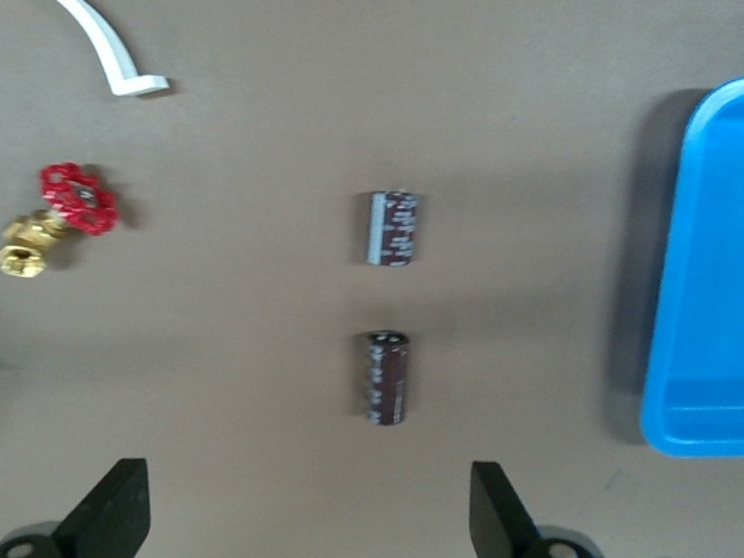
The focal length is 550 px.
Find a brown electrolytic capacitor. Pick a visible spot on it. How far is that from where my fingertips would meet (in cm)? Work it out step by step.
Where the fingertips would meet: at (309, 490), depth ≈ 16.4 cm
Brown electrolytic capacitor: at (387, 347), depth ≈ 37.2 cm
Ahead = object depth - fingertip depth = 37.2 - 16.4 = 20.8 cm
Right of the fingertips ≈ 4.0 cm
Down from the fingertips ≈ -1.9 cm
Distance = √(ahead² + right² + down²) = √(20.8² + 4.0² + (-1.9)²) = 21.3 cm
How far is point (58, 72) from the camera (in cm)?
34.3
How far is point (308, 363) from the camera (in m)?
0.40
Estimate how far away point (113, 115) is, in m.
0.35
